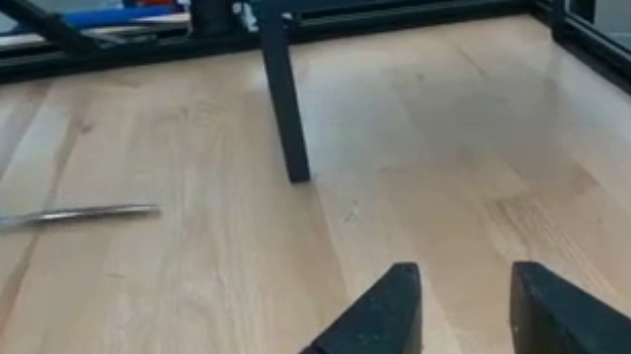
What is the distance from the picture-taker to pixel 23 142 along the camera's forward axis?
0.600m

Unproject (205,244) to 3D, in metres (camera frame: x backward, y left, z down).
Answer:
(-0.433, 0.068, 0.043)

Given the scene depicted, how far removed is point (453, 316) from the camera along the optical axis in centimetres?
34.5

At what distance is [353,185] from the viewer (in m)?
0.473

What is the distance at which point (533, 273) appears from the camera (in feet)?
0.318

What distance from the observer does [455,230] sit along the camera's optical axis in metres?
0.410

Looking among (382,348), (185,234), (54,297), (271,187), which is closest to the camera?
(382,348)

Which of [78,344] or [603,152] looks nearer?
[78,344]

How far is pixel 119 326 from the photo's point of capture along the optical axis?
0.375 metres

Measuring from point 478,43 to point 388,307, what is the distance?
0.656m

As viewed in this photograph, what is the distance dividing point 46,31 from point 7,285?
382 millimetres

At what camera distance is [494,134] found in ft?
1.692

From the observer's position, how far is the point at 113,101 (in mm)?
664

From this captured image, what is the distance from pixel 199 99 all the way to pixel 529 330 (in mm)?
581

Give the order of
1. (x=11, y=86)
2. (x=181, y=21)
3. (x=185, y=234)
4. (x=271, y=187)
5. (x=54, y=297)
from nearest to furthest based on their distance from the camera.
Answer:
(x=54, y=297)
(x=185, y=234)
(x=271, y=187)
(x=11, y=86)
(x=181, y=21)

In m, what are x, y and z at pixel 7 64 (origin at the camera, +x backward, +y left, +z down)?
(-0.732, 0.318, -0.118)

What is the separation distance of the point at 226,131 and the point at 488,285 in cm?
29.0

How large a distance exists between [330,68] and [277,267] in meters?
0.327

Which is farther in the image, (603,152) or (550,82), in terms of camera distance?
(550,82)

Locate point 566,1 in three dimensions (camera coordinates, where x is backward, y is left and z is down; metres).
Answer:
(-0.676, -0.267, -0.188)

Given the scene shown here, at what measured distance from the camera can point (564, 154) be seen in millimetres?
474

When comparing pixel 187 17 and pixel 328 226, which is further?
pixel 187 17

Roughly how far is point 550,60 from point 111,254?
1.458 ft
